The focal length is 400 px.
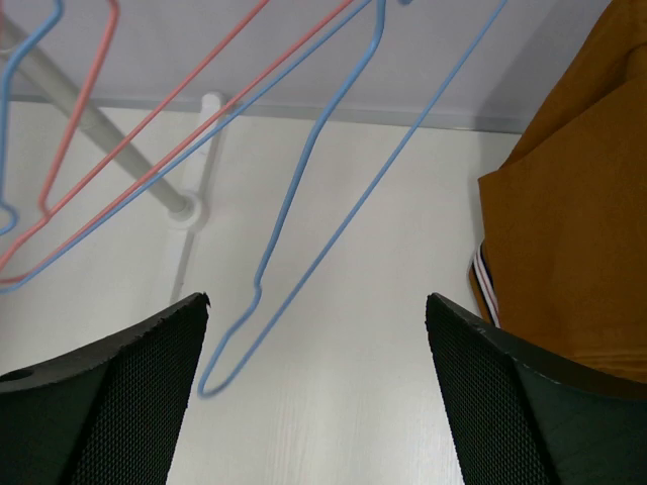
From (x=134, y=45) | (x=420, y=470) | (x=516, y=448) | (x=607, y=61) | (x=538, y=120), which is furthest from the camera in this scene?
(x=134, y=45)

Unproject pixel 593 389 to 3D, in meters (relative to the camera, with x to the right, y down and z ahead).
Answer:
(0.047, 0.025, 0.068)

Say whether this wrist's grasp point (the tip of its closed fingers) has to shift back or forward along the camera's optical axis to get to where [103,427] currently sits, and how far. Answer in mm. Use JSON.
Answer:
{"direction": "back", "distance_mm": 70}

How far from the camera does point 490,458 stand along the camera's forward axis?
0.307ft

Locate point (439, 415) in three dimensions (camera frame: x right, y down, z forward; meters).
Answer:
(0.134, 0.197, 0.456)

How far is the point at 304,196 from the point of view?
548 mm

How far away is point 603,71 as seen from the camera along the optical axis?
1.020ft

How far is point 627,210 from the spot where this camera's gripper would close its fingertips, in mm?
278

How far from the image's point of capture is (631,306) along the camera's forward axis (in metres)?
0.29

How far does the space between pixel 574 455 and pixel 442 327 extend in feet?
0.22

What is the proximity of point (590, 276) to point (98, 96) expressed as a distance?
0.72 m

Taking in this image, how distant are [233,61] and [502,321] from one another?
0.47m

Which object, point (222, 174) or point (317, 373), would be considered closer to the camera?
point (317, 373)

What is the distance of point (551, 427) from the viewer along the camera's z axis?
0.227ft

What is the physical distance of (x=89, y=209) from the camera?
58.0 cm

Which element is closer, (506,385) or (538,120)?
(506,385)

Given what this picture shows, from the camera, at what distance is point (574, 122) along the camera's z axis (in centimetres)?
34.2

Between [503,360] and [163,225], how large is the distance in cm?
54.5

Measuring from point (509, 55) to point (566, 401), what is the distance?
19.28 inches

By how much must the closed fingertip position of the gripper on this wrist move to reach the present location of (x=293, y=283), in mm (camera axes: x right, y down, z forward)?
(-35, 29, 368)

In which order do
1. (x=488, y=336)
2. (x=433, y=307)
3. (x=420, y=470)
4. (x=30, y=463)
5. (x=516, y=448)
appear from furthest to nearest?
(x=420, y=470), (x=433, y=307), (x=488, y=336), (x=516, y=448), (x=30, y=463)

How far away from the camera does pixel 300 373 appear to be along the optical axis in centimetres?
48.5

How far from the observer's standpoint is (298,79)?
1.766 feet

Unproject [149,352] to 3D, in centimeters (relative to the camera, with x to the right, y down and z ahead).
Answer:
(-4.4, 2.7, 9.9)

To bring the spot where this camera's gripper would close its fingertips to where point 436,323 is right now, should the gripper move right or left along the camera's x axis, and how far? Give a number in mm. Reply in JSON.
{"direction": "right", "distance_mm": 43}

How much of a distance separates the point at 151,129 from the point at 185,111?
0.196 ft

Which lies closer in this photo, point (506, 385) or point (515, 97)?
point (506, 385)
